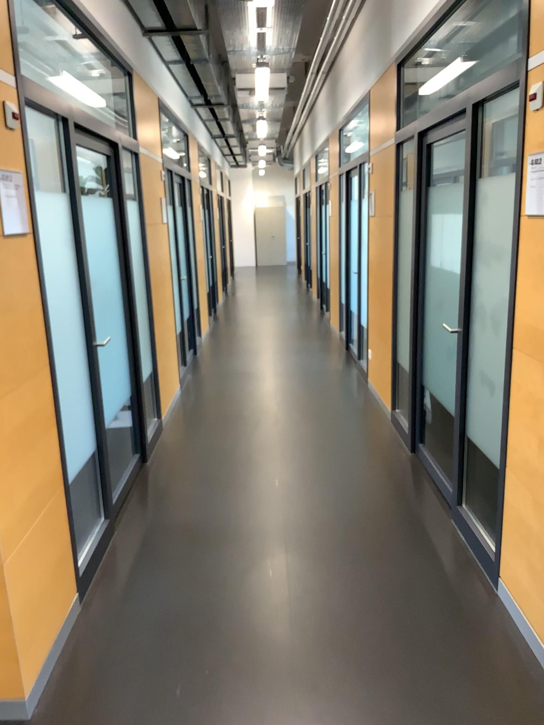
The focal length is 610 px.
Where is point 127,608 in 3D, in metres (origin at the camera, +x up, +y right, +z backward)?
(-1.08, -0.61, -2.58)

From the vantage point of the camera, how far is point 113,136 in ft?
11.3

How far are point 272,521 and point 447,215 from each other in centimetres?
188

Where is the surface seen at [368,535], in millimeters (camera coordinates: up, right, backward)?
(-920, 496, -3092)

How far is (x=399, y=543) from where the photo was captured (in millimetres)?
3008

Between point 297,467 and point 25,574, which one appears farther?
point 297,467

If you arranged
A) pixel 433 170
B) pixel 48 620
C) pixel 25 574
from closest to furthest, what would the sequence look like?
pixel 25 574 → pixel 48 620 → pixel 433 170

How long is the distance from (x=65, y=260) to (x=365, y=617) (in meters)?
2.00

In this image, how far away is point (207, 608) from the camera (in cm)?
256

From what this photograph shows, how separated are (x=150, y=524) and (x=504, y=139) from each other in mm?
2508

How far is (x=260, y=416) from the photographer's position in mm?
4922

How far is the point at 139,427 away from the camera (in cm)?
432

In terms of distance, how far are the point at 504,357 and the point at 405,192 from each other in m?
1.91

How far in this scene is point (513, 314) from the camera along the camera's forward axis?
2244mm

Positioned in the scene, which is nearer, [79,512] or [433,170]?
[79,512]

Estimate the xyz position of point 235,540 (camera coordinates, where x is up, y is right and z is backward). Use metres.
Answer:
(-0.95, -0.18, -3.08)

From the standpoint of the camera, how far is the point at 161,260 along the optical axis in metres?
4.69

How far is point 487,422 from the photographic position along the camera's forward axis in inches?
102

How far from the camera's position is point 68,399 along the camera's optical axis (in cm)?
259

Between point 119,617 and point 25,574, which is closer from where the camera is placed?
point 25,574

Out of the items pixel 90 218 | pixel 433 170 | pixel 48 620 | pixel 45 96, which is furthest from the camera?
pixel 90 218

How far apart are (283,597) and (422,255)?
224 cm

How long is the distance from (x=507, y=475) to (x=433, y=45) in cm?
241
